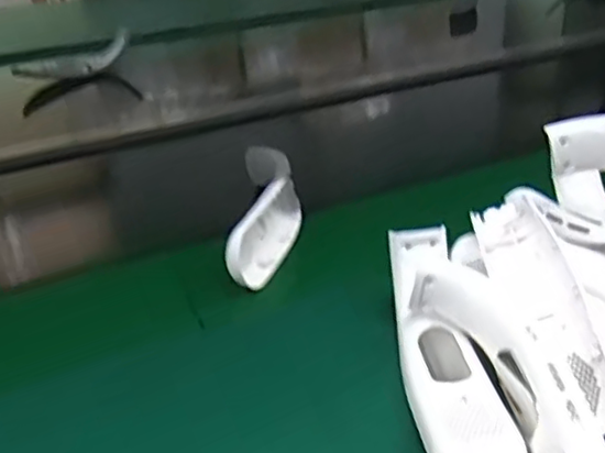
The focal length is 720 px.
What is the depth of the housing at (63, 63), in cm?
108.6
